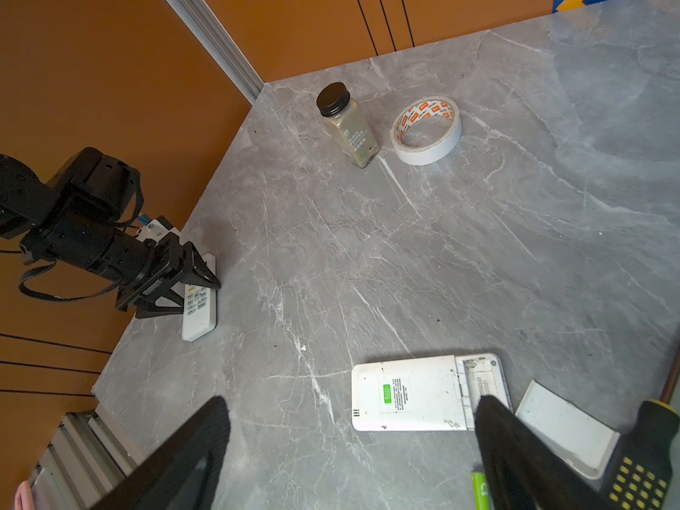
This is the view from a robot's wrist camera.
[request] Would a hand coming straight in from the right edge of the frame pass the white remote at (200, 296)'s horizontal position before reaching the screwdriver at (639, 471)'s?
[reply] no
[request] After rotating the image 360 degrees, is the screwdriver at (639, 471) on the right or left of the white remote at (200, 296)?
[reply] right
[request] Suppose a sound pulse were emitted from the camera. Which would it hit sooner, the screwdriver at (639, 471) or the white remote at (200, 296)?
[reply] the screwdriver
